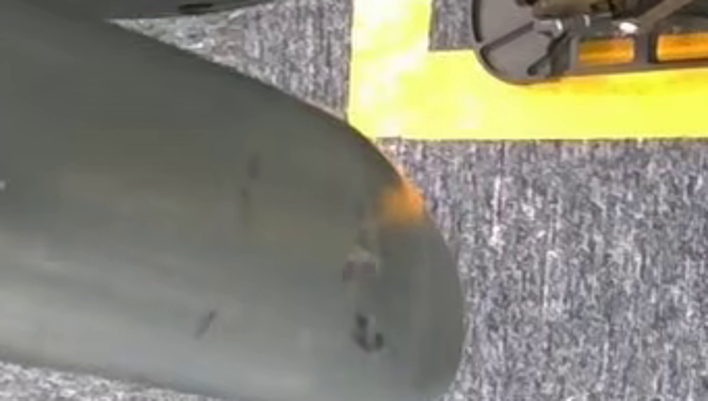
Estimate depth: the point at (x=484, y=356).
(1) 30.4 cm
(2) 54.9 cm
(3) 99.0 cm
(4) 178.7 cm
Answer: (2) 54.9 cm
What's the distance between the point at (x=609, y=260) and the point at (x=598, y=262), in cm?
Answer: 0.5 cm.
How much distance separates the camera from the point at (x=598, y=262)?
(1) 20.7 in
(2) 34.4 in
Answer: (1) 20.7 in
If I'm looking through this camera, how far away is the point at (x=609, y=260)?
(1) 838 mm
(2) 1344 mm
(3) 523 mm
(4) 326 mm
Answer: (3) 523 mm
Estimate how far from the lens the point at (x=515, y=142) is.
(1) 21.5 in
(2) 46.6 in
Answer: (1) 21.5 in
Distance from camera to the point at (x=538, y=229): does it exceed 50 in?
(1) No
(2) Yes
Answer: (1) No
